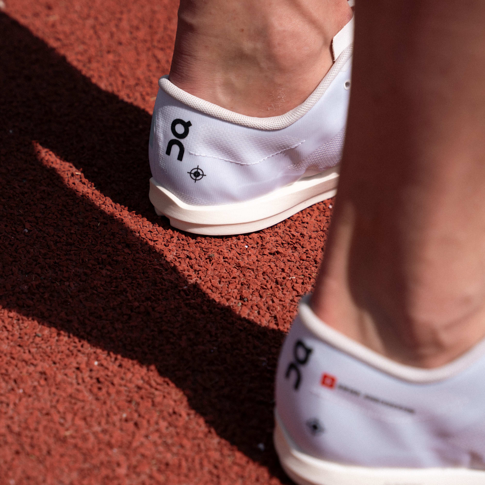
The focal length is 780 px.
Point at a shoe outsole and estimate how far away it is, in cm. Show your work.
Pixel: (247, 209)
Opposite edges: (158, 214), (335, 192)
Span in pixels = √((335 − 158)² + (214 − 192)²) = 178 px
Actual span ≈ 11.1 cm
Distance from the camera = focal length × actual span / span in pixels = 780 × 11.1 / 178 = 48.6 cm
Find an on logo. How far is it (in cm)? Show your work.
Pixel: (299, 361)
Opposite edges: (295, 390), (302, 342)
Span in pixels = √((302 − 295)² + (390 − 342)²) = 49 px
Actual span ≈ 2.2 cm
Distance from the camera = focal length × actual span / span in pixels = 780 × 2.2 / 49 = 35.0 cm
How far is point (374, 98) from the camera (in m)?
0.33
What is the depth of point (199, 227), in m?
0.48
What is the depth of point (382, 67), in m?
0.32
